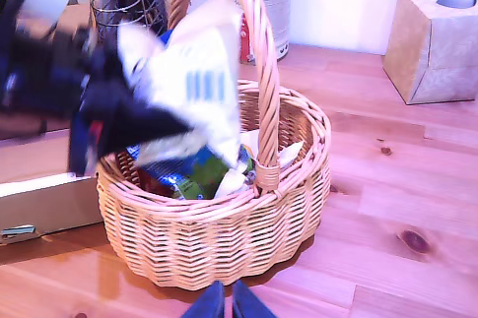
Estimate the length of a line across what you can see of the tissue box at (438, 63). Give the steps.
True size ~ 12.3 cm
Endpoints: (430, 102), (451, 7)
Apparent size = sqrt((451 - 430)**2 + (102 - 7)**2) = 97 px
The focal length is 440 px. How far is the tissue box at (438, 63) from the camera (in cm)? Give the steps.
Distance from the camera = focal length * true size / apparent size = 440 * 12.3 / 97 = 55.8 cm
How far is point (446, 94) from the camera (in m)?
0.619
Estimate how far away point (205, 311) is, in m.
0.107
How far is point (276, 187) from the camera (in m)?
0.342
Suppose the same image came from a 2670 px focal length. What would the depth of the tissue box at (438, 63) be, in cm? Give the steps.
Distance from the camera = focal length * true size / apparent size = 2670 * 12.3 / 97 = 338.6 cm
